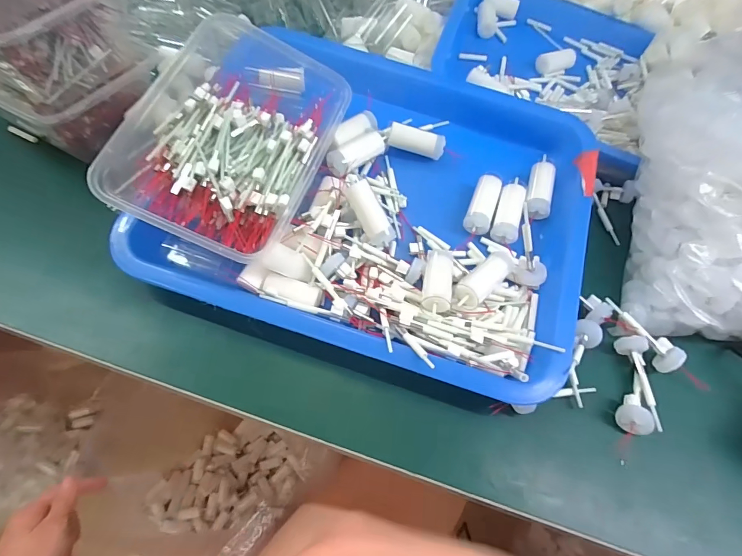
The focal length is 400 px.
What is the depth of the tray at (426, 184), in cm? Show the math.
Endpoints: (117, 217), (568, 368)
Physical size ≈ 37.9 cm
Size in the image = √((568 - 117)² + (368 - 217)²) = 476 px
Distance from the camera = focal length × physical size / size in the image = 400 × 37.9 / 476 = 31.8 cm
